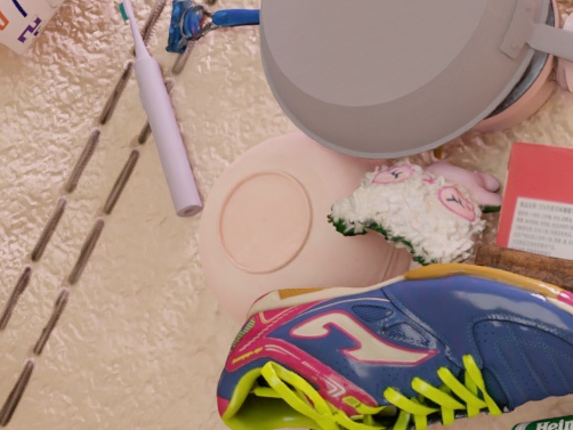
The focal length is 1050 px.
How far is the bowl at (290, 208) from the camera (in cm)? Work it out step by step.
Opposite edges: (220, 309), (410, 258)
Physical size ≈ 12.8 cm
Apparent size = √((410 − 220)² + (309 − 258)²) = 197 px
Depth = focal length × physical size ÷ apparent size = 1050 × 12.8 ÷ 197 = 68.2 cm
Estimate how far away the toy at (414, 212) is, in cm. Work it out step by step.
Opposite edges: (329, 211), (496, 210)
Physical size ≈ 10.2 cm
Apparent size = √((496 − 329)² + (211 − 210)²) = 167 px
Depth = focal length × physical size ÷ apparent size = 1050 × 10.2 ÷ 167 = 64.1 cm
